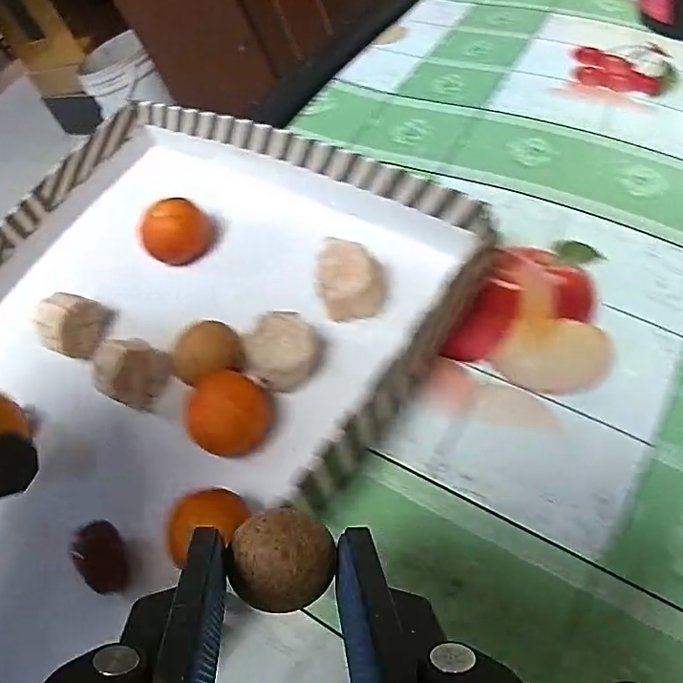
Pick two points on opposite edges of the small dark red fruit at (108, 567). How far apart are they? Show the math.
Physical size ≈ 2.9 cm
Endpoints: (81, 527), (125, 591)
Apparent size = √((125 - 81)² + (591 - 527)²) = 78 px
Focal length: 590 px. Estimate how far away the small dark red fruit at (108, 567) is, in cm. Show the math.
Depth = focal length · physical size / apparent size = 590 · 2.9 / 78 = 21.9 cm
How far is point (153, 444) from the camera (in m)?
0.236
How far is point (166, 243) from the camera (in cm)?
26.4
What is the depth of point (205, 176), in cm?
30.6
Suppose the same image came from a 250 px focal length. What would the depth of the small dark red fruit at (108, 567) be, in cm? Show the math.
Depth = focal length · physical size / apparent size = 250 · 2.9 / 78 = 9.3 cm
